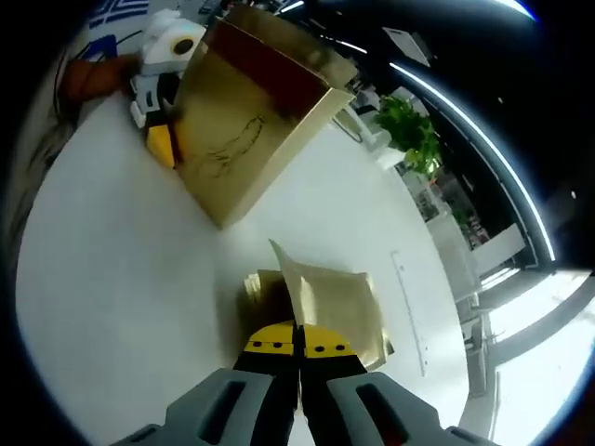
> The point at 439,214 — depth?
approx. 274.8 centimetres
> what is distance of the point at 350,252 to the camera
approx. 29.6 centimetres
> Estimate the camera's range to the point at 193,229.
approx. 15.5 centimetres
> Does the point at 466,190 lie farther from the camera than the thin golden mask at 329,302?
yes
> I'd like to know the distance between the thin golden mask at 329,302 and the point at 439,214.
approx. 340.7 centimetres
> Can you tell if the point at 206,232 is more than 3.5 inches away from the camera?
yes
